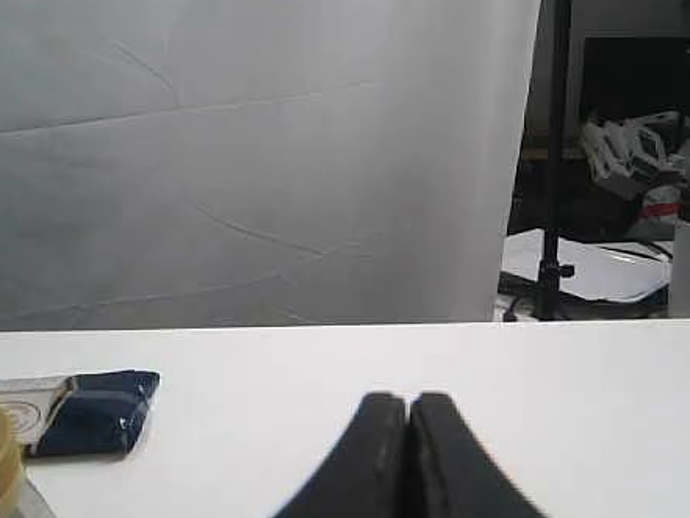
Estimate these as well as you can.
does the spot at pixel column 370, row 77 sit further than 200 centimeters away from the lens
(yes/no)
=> no
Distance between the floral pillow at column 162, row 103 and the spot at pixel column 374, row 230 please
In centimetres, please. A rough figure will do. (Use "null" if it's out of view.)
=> null
